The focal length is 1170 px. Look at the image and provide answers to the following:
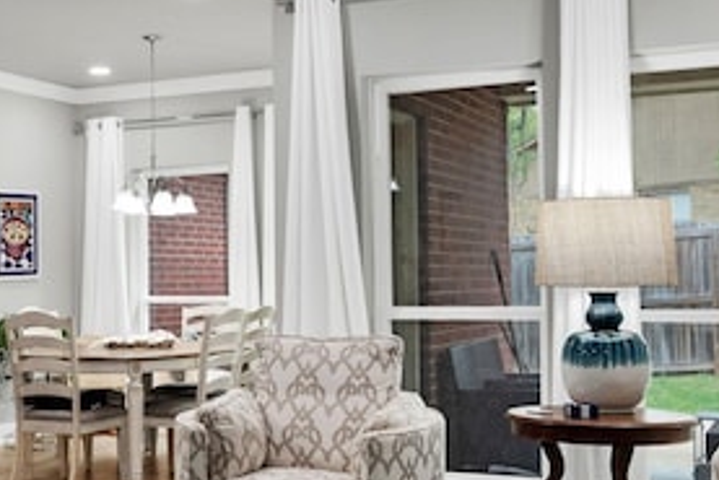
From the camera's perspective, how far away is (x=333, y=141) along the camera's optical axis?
16.1 feet

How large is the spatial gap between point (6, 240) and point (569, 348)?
16.7ft

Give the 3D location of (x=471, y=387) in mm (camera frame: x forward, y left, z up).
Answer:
(5034, -465, -629)

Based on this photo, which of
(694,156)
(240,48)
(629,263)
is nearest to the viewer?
(629,263)

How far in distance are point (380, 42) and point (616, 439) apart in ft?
6.78

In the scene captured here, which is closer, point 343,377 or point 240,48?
point 343,377

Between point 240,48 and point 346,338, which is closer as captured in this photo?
point 346,338

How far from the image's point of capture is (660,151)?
471 cm

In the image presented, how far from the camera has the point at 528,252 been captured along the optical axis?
16.3 feet

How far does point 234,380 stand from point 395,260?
1866 mm

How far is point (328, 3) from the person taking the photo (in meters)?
4.97

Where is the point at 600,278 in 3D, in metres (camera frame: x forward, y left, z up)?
(3.88, -0.76, -0.13)

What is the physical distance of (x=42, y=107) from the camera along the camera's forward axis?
8.32m

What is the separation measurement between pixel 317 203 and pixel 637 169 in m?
1.26

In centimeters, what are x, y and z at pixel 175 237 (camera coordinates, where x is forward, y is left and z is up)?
(859, 137, 2)

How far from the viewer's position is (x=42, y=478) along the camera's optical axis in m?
6.38

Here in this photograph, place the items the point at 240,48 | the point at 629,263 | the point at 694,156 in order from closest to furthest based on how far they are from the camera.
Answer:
the point at 629,263, the point at 694,156, the point at 240,48

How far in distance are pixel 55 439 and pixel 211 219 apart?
1945 millimetres

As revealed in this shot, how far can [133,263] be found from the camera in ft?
27.9

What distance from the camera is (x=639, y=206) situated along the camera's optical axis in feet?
12.8

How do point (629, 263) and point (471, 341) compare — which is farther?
point (471, 341)

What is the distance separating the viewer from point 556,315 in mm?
4615

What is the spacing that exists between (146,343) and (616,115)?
3.21 m
